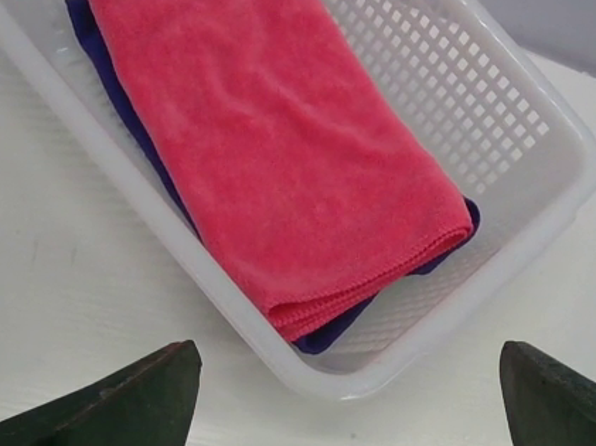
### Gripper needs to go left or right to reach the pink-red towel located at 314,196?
Looks like left.

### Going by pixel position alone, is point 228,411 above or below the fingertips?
Point 228,411 appears below the fingertips in the picture.

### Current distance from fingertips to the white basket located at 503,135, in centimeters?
29.3cm away.

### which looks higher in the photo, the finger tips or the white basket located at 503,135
In the photo, the white basket located at 503,135 appears higher than the finger tips.

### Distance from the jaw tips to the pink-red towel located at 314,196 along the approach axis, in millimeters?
Around 188mm to go.

